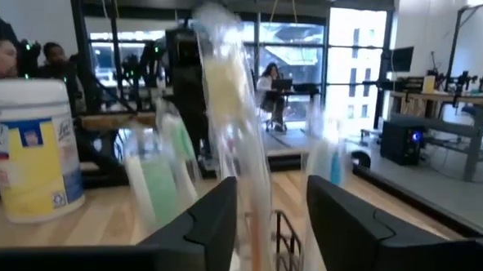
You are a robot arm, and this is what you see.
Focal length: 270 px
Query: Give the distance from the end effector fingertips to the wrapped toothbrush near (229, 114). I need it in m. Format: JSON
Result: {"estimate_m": 0.058}
